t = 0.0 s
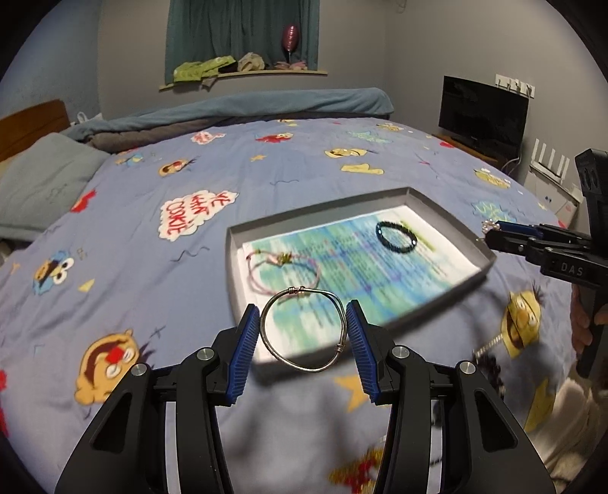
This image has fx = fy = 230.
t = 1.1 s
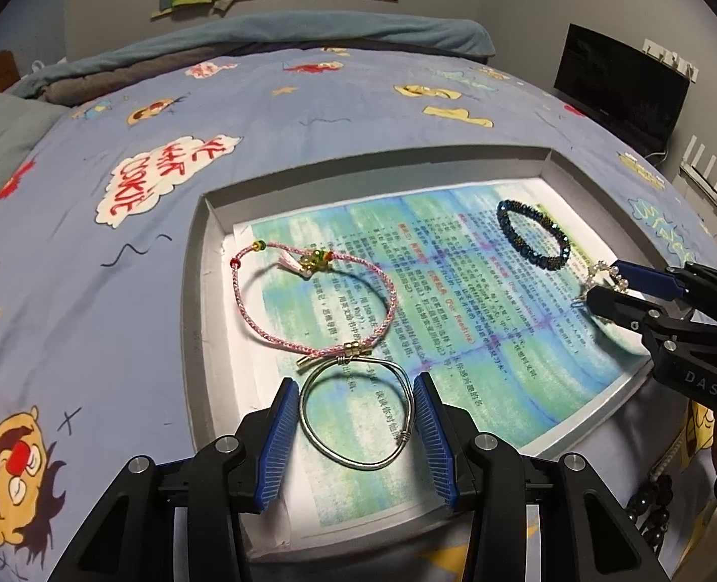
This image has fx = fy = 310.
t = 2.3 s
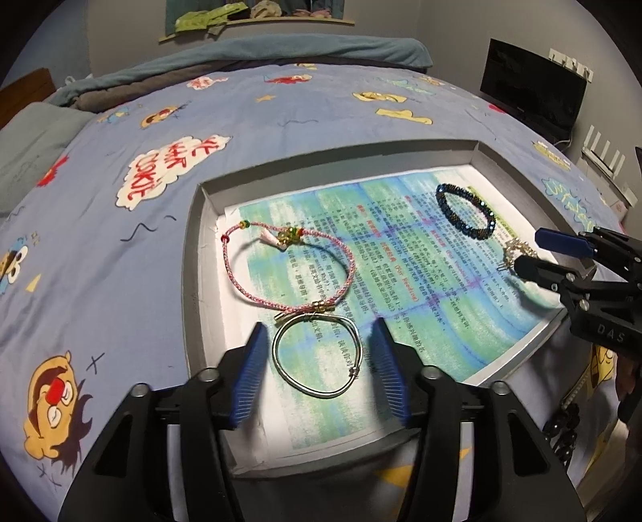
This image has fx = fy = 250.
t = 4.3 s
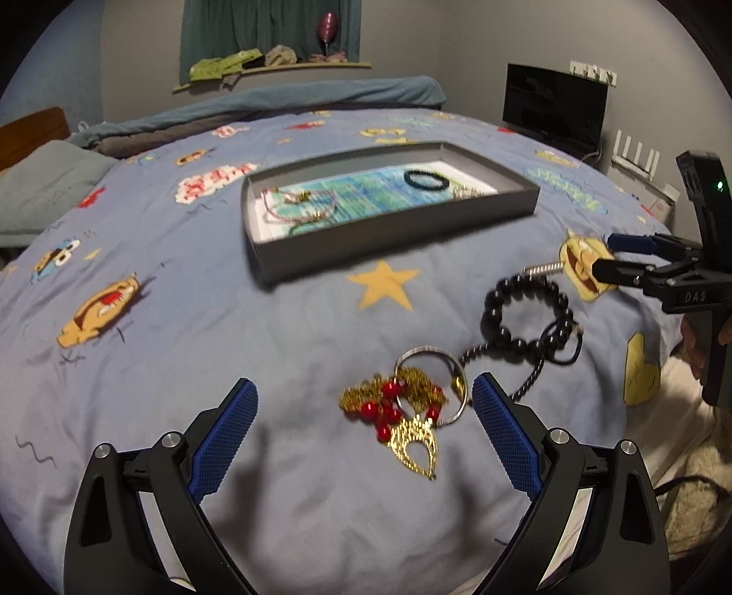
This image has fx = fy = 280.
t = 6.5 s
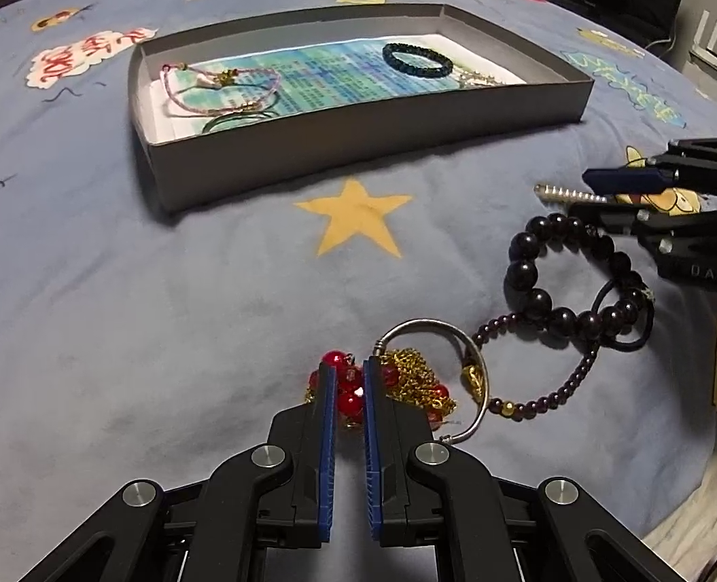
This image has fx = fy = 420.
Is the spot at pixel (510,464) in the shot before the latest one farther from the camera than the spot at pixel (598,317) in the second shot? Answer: no
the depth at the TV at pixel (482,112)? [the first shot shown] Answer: 99.8 cm
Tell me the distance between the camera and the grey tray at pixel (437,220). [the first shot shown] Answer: 31.0 cm
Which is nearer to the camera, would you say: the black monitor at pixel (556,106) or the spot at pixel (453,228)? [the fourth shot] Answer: the spot at pixel (453,228)
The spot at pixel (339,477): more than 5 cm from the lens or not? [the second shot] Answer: yes
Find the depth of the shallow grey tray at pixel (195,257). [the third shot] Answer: 13.7 cm
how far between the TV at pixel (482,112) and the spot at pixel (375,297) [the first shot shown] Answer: 164.9 cm
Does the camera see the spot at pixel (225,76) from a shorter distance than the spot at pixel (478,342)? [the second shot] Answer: no
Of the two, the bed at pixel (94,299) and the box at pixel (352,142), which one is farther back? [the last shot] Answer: the box
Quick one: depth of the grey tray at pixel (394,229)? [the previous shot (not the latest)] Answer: 20.9 cm
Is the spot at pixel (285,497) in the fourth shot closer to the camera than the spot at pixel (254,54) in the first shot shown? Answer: yes
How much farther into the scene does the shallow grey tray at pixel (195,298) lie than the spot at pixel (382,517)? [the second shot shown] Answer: 3.8 cm
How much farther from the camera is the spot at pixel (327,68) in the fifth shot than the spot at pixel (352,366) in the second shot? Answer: 14.9 cm
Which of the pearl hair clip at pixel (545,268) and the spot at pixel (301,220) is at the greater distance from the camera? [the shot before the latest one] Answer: the spot at pixel (301,220)
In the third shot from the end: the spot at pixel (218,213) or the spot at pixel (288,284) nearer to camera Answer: the spot at pixel (288,284)
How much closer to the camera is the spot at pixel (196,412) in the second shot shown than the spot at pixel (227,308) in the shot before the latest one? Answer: 8.7 cm
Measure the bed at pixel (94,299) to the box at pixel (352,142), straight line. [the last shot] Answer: 13.4 cm
